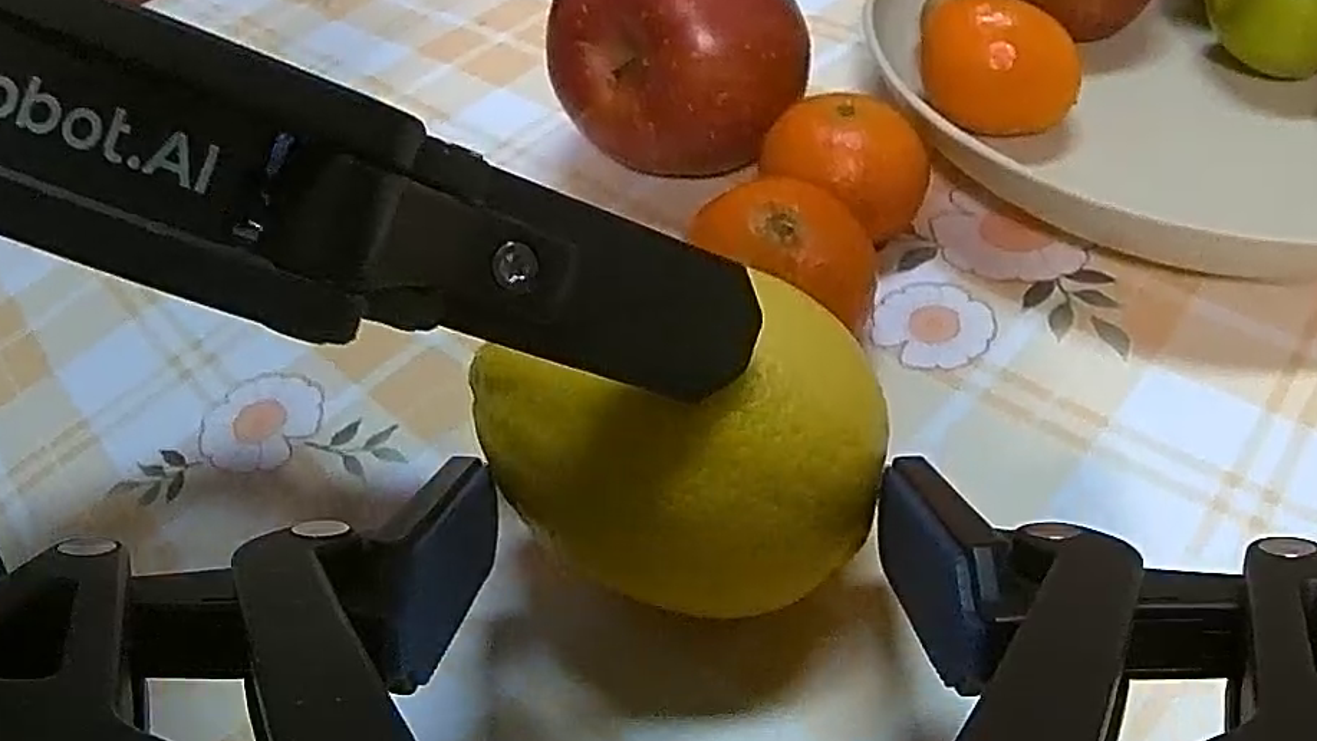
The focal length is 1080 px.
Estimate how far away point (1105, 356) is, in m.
0.21
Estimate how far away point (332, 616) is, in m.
0.08
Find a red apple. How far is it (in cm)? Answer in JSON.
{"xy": [677, 46], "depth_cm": 24.4}
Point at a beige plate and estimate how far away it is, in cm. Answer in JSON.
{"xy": [1187, 162], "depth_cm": 24.9}
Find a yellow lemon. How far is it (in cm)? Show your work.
Location: (724, 506)
Edge pixels: (516, 510), (885, 407)
Apparent span = sqrt((885 - 516)**2 + (510 - 407)**2) = 383 px
True span ~ 5.1 cm
Distance from the camera = focal length * true span / apparent span = 1080 * 5.1 / 383 = 14.4 cm
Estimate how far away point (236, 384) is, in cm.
23.6
